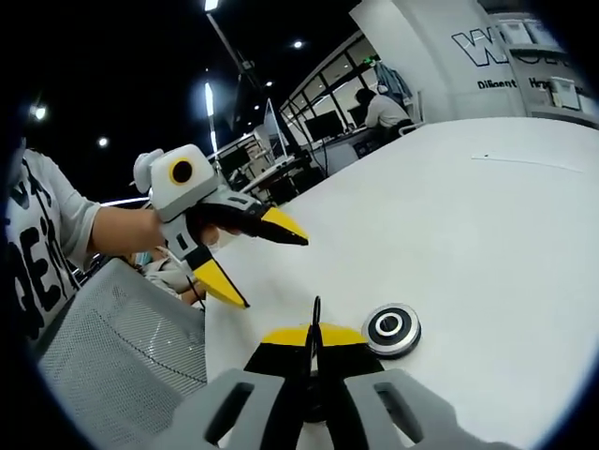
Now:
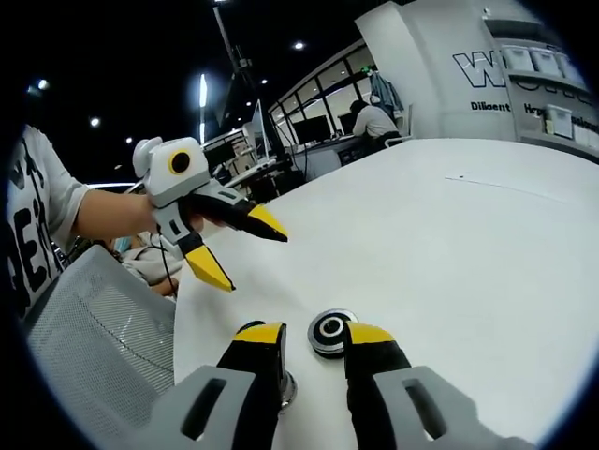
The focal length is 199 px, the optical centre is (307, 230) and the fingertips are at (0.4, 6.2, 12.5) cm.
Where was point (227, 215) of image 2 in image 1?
[241, 221]
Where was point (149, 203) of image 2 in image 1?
[157, 218]
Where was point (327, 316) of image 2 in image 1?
[382, 312]
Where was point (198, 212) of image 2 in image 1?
[211, 221]
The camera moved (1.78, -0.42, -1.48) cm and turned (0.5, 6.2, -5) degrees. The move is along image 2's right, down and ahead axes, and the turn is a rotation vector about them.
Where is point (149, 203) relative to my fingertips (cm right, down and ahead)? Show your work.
Same point in image 1: (157, 218)
Lens distortion: too large to triangulate
Depth by eye: about 18.5 cm
Right of the camera: about -19.4 cm
Down from the camera: about -3.3 cm
Offset = (right, down, depth) - fingertips = (-19.4, -3.3, 18.5) - (0.4, 6.2, 12.5) = (-19.8, -9.5, 6.0) cm
Between the fingers? no
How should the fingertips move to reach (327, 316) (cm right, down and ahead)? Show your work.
Same point in image 1: (382, 312)
Lens distortion: too large to triangulate
Depth by eye: about 15.0 cm
Right of the camera: about 1.6 cm
Down from the camera: about 6.9 cm
Offset = (right, down, depth) - fingertips = (1.6, 6.9, 15.0) - (0.4, 6.2, 12.5) = (1.2, 0.7, 2.5) cm
Between the fingers? no
